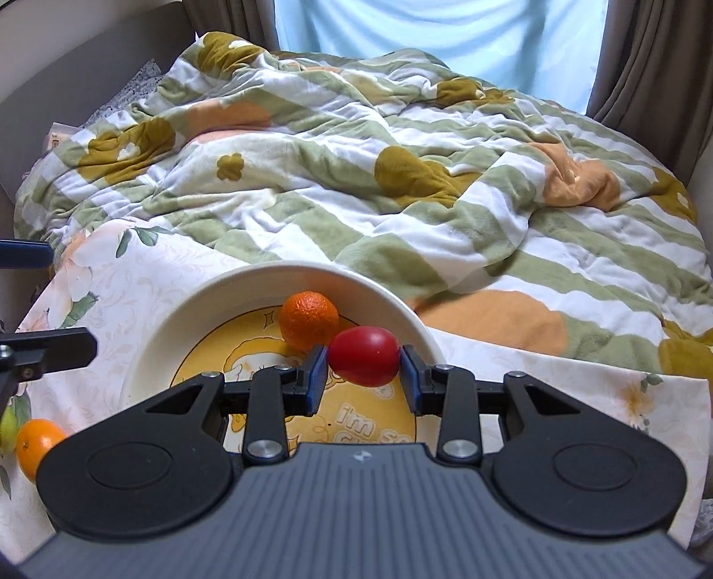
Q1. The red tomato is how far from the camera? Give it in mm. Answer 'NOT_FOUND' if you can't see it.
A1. 125 millimeters.

